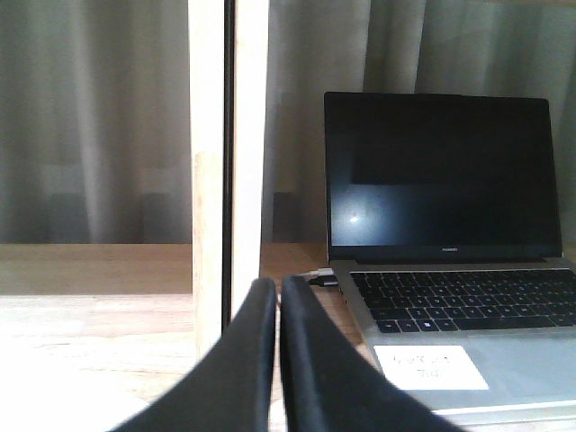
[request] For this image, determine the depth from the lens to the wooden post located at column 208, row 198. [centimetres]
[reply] 26.0 centimetres.
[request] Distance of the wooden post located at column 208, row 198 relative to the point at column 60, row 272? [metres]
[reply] 0.322 metres.
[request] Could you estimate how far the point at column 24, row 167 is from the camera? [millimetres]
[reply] 625 millimetres.
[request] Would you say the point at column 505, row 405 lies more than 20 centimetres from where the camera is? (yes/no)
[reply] Yes.
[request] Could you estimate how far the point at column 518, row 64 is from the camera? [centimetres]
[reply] 63.4 centimetres.
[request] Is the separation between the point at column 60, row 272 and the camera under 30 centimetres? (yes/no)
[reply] No.
